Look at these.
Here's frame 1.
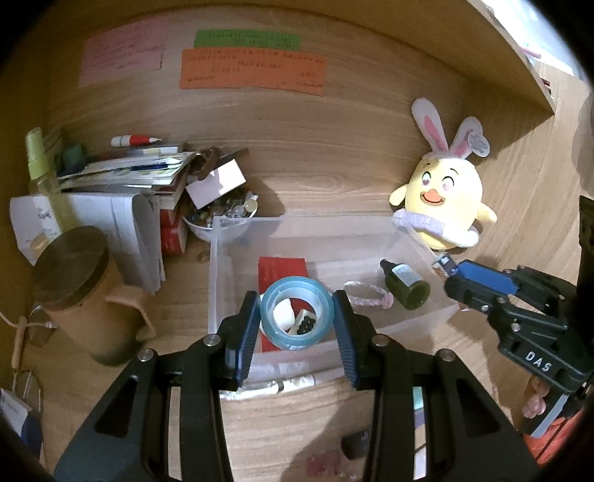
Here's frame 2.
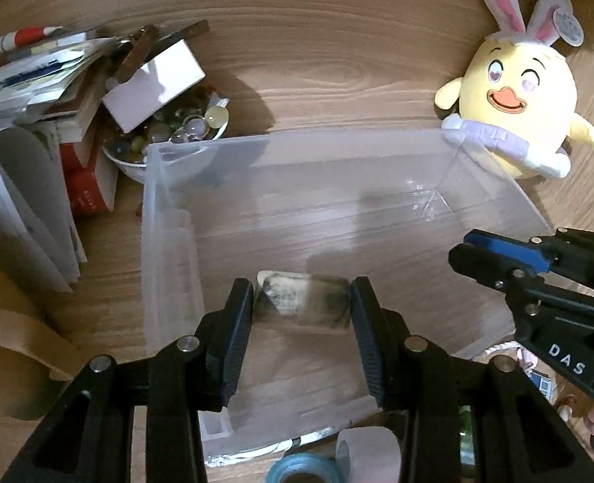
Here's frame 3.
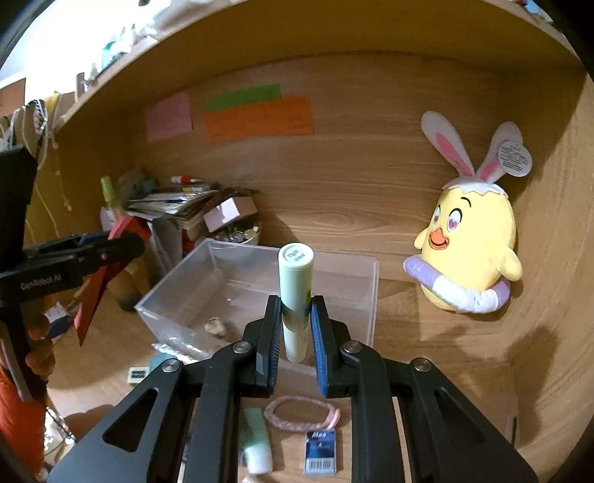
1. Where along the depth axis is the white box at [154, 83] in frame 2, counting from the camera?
Approx. 0.171 m.
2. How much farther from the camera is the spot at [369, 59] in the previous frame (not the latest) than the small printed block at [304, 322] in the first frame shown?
0.077 m.
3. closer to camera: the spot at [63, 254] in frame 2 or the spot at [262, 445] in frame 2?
The spot at [262, 445] in frame 2.
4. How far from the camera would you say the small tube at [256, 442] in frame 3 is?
Approx. 0.149 m.
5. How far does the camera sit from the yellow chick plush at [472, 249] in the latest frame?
Approx. 0.199 m.
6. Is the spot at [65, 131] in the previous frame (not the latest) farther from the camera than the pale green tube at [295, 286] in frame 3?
Yes.
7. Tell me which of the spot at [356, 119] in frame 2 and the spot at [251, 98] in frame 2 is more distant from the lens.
The spot at [356, 119] in frame 2.
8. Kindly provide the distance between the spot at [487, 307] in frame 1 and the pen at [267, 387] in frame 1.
Approx. 0.186 m.
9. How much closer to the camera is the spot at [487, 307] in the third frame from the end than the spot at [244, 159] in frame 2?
0.078 m.
